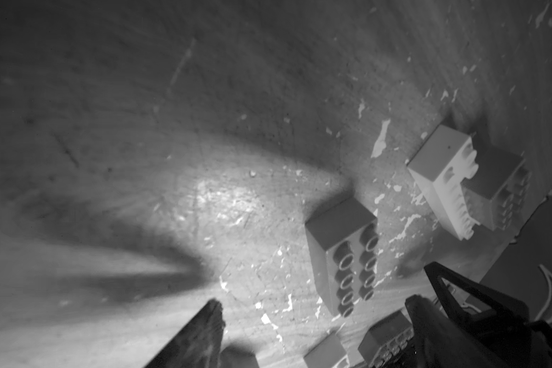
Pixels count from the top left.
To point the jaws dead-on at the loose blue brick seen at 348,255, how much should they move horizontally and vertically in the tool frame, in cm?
right 1.8 centimetres; up 1.0 centimetres

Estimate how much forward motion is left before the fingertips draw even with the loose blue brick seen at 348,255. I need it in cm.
1.9 centimetres

